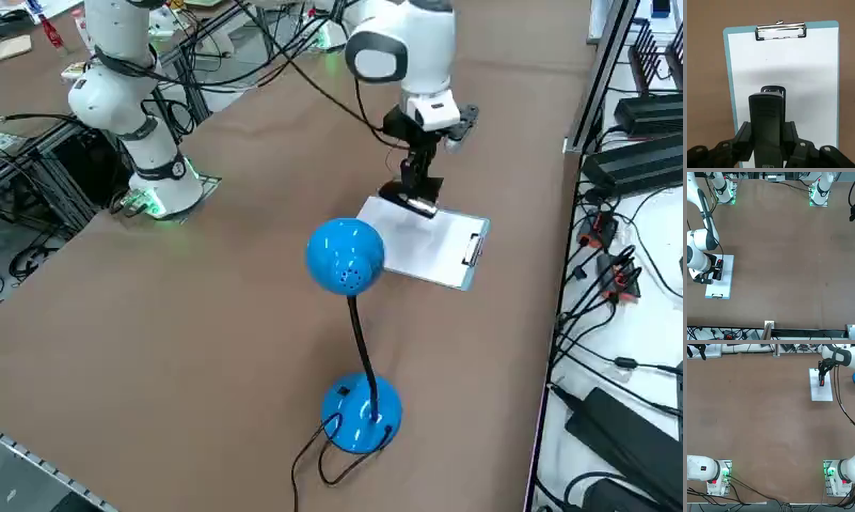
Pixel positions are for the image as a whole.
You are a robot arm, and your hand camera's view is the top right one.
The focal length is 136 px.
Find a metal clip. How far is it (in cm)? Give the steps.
Position in the image: (781, 30)
Edge pixels: (755, 31), (806, 28)
Span in pixels = sqrt((806 - 755)**2 + (31 - 28)**2) = 51 px
Real span ~ 9.6 cm
Distance = focal length * real span / span in pixels = 136 * 9.6 / 51 = 25.6 cm
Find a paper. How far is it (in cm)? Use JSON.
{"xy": [805, 70], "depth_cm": 26.8}
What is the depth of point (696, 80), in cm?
27.2
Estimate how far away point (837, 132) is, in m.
0.29
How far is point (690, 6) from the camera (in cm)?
25.0
